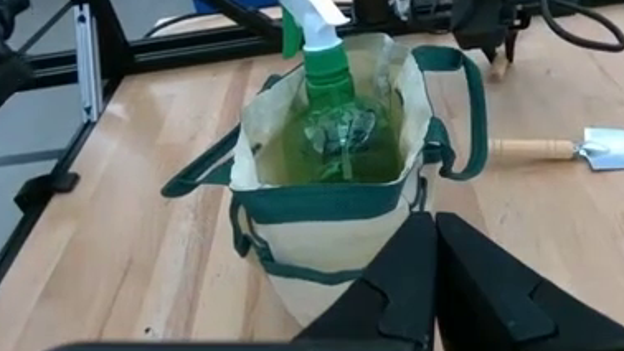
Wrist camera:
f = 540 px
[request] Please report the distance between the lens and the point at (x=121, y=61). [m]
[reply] Approx. 0.761 m.
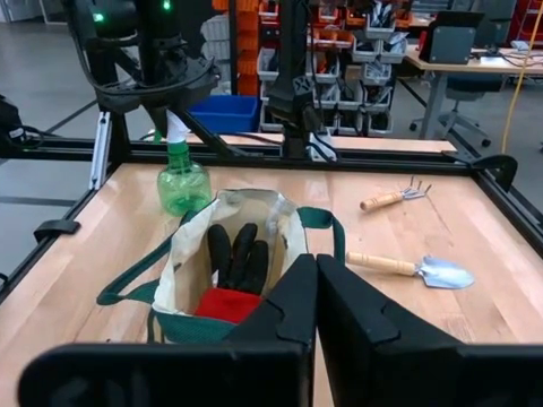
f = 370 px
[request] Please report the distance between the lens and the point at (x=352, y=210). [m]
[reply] Approx. 0.627 m.
